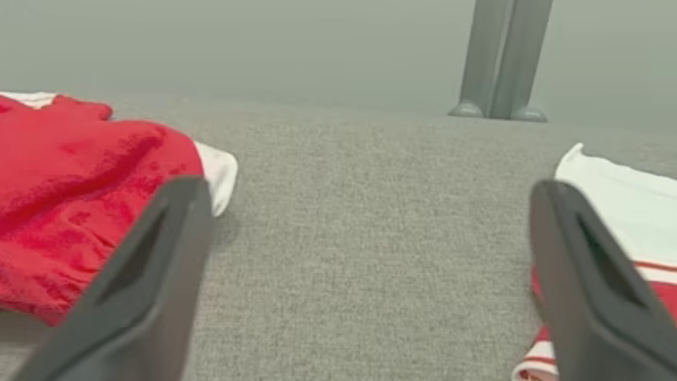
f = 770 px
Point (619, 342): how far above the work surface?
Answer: 15.8 cm
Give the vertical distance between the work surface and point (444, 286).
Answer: 0.0 cm
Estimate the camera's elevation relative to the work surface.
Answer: 21.6 cm
